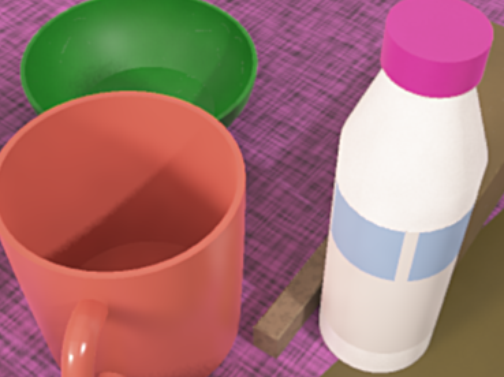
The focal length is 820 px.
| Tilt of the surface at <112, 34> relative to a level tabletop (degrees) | 55° |
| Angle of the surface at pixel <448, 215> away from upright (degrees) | 0° |
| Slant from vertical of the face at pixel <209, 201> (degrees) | 2° |
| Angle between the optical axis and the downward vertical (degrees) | 42° |
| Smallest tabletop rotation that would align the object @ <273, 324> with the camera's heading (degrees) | 35° |
